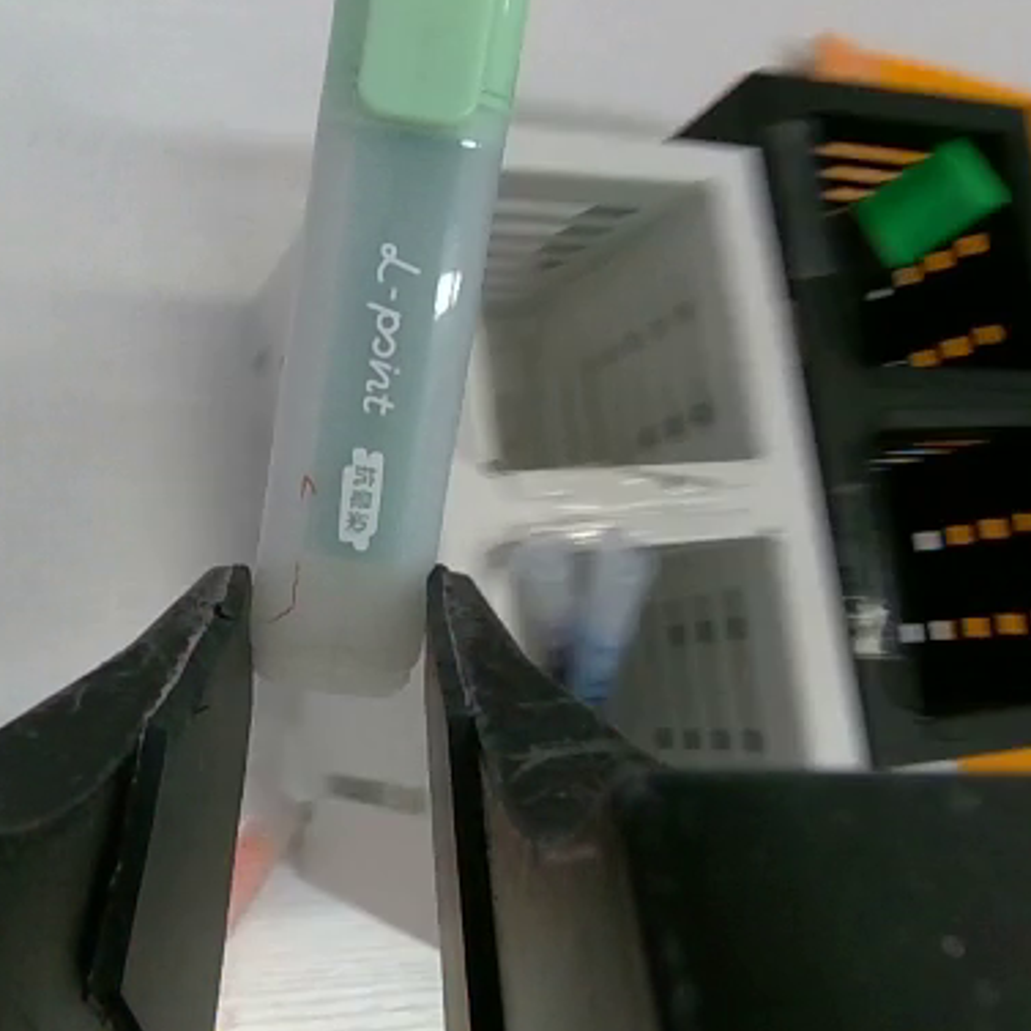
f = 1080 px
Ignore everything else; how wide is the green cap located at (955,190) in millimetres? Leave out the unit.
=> 24
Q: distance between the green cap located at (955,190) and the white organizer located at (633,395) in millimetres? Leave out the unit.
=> 113
